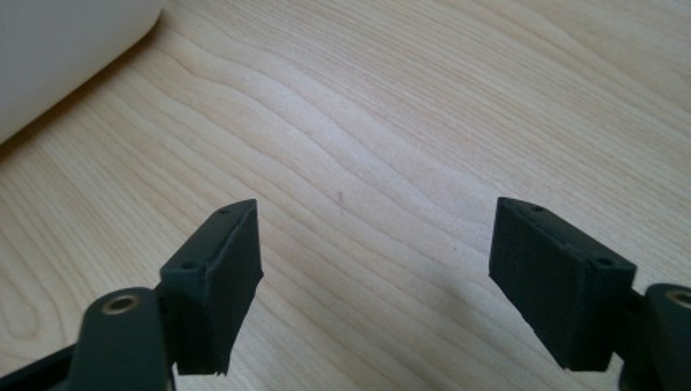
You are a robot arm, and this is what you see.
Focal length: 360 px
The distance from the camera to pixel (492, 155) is 14.2 cm.
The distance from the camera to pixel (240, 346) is 11.9 cm.
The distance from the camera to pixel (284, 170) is 14.5 cm.
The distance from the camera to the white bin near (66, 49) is 14.3 cm.
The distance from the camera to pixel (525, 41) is 16.5 cm.
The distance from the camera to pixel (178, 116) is 15.9 cm.
